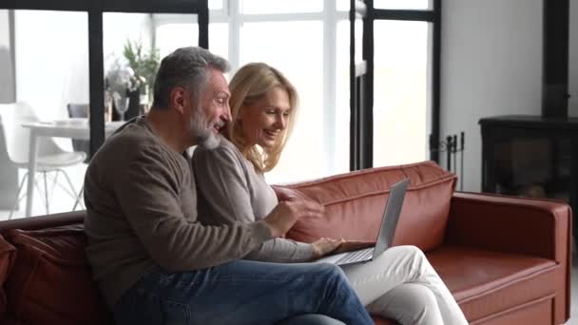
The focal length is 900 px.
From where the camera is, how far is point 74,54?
448 centimetres

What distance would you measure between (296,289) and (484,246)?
168cm

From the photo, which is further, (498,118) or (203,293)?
(498,118)

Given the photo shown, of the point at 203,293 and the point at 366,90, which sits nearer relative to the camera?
the point at 203,293

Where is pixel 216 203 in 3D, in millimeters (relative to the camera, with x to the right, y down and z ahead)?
(-207, 118, 2572)

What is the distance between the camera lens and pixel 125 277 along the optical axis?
2318 mm

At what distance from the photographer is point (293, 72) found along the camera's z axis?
7711 millimetres

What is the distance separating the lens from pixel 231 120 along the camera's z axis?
2.60m

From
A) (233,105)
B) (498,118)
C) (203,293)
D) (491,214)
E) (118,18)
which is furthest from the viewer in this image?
(498,118)

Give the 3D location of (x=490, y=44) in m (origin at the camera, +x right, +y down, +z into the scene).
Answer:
(1.43, -0.84, 6.41)

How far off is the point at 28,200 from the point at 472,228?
215cm

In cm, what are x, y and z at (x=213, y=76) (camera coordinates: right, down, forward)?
(-21, -24, 247)

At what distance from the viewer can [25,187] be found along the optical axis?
4.41m

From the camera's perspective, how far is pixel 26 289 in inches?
91.5

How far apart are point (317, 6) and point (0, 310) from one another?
5.46 metres

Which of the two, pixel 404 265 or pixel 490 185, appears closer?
pixel 404 265

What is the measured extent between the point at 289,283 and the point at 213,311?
22cm

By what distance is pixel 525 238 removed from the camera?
3.73 metres

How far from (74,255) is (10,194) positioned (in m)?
2.09

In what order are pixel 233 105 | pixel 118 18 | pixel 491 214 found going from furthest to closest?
pixel 118 18 → pixel 491 214 → pixel 233 105

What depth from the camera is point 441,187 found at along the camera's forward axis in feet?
12.7

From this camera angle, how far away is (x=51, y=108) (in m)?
4.46

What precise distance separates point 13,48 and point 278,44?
11.6 feet
